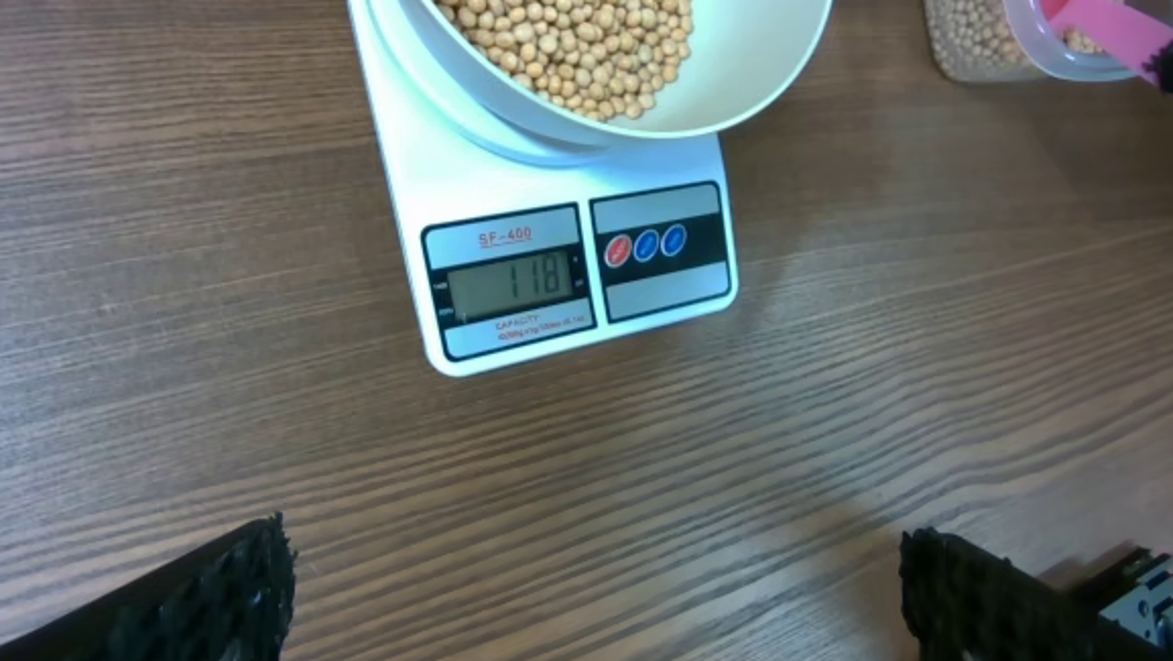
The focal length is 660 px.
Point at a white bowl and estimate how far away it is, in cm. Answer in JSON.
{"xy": [763, 1], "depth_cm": 26.0}
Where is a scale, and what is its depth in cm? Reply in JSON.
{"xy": [568, 241], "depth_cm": 28.3}
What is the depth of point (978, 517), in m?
0.41
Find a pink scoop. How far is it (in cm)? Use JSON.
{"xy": [1084, 1], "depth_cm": 32.2}
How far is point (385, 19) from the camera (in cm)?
22.8
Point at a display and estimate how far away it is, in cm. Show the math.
Pixel: (511, 285)
Edges: (451, 298), (571, 274)
Size in the image = sqrt((571 - 451)^2 + (298 - 274)^2) = 122 px
Physical size: about 5.1 cm
Distance from the camera = focal length * physical size / size in the image = 660 * 5.1 / 122 = 27.6 cm
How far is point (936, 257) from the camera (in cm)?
39.9
